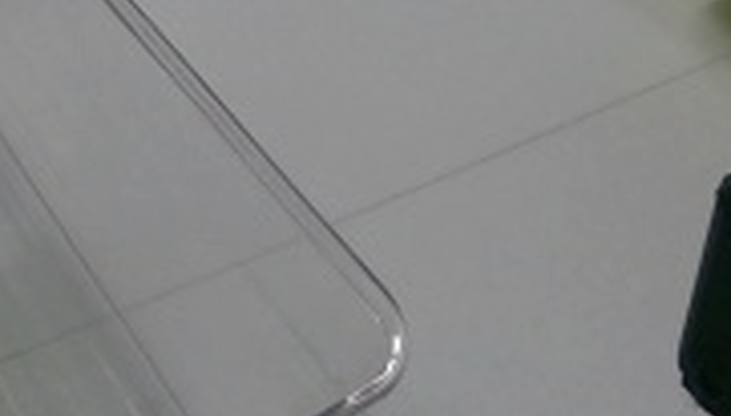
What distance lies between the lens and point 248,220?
0.128 metres

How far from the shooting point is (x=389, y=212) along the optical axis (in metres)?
0.234

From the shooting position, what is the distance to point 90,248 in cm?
19.9

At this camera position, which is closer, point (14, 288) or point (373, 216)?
point (14, 288)

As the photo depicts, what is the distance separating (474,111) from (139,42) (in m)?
0.151

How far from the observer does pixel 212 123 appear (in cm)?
12.8

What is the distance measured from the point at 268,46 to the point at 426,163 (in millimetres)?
62

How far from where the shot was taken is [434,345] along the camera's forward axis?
207mm

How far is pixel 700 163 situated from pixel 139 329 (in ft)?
0.604

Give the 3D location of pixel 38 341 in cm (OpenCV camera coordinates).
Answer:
(-6.9, 2.8, 17.7)

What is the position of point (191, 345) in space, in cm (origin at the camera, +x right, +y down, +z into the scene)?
(-3.8, 3.0, 18.7)

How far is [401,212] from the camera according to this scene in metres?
0.235

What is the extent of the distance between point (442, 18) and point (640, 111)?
7.0 cm

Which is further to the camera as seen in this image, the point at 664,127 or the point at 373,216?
the point at 664,127

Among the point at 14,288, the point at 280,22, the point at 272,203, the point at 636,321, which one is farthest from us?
the point at 280,22

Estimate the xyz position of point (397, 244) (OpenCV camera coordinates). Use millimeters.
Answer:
(8, 9, 226)

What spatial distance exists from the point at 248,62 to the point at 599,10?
0.466ft

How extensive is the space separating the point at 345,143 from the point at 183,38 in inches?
2.38

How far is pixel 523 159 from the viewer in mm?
265

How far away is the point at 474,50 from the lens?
0.297 m

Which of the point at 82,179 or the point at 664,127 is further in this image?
the point at 664,127

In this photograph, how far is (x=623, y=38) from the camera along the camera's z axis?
32.6cm

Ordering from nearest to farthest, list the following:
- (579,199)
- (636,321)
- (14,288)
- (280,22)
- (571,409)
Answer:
(14,288), (571,409), (636,321), (579,199), (280,22)
